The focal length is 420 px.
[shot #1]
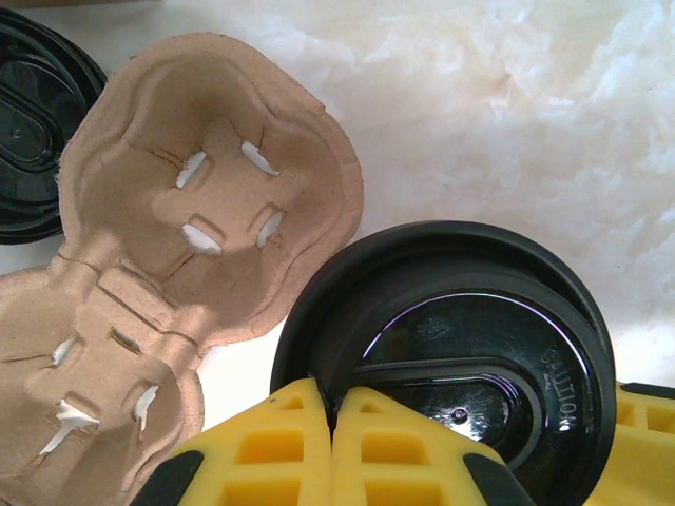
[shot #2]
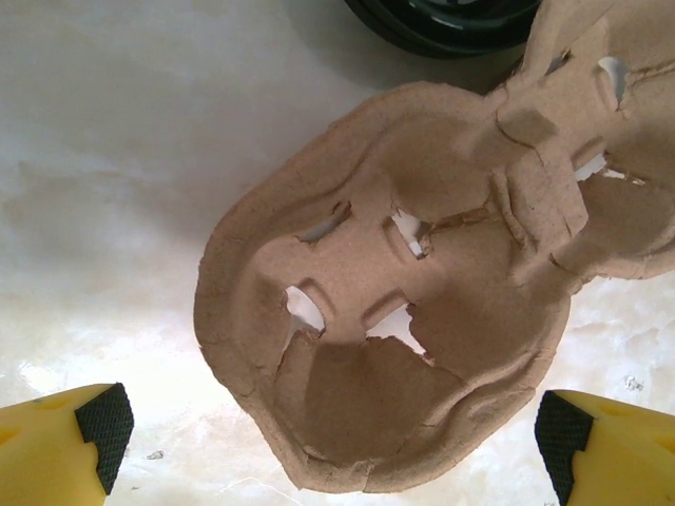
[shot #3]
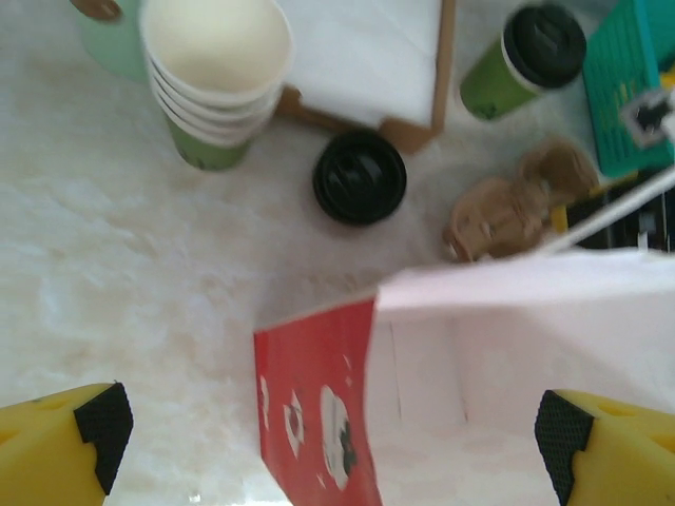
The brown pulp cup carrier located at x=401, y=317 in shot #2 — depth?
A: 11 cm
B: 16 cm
B
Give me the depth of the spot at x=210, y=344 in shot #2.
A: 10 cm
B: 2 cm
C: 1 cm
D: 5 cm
A
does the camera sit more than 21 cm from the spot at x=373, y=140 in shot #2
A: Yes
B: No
B
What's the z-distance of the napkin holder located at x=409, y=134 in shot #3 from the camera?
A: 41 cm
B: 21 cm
A
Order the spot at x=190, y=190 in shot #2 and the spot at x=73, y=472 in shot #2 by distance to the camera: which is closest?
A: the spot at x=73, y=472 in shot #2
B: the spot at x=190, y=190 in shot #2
A
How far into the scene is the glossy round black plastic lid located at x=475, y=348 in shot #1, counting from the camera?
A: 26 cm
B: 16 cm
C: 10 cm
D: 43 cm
C
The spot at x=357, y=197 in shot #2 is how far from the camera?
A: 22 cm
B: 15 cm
B
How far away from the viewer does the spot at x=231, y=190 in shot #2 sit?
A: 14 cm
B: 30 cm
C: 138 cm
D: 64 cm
A
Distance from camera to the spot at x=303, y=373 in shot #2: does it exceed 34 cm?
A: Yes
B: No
B
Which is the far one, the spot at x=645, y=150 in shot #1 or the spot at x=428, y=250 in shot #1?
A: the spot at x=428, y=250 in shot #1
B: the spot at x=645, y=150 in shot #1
B
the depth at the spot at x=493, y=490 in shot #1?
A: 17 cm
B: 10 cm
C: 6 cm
C
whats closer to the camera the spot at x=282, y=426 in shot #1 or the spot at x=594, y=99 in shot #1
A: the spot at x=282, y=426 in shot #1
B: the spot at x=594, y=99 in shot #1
A
